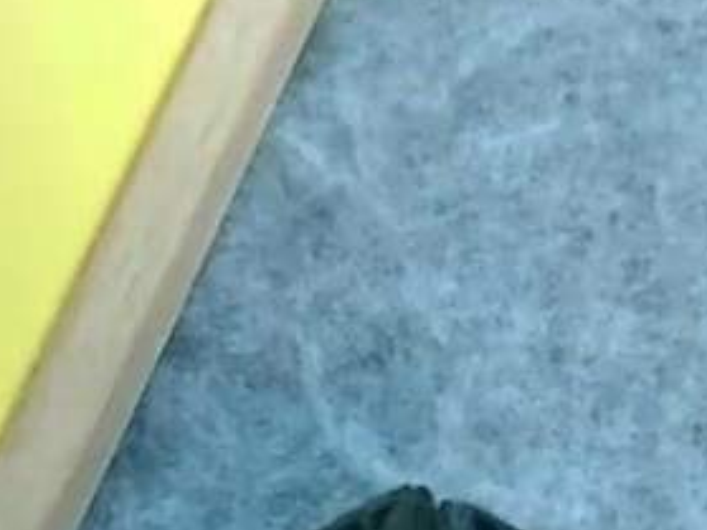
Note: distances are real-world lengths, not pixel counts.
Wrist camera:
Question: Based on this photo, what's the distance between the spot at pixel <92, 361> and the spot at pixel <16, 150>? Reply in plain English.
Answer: It's about 3 cm.

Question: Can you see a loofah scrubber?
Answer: No.

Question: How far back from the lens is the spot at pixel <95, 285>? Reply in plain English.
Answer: It's roughly 14 cm from the lens.

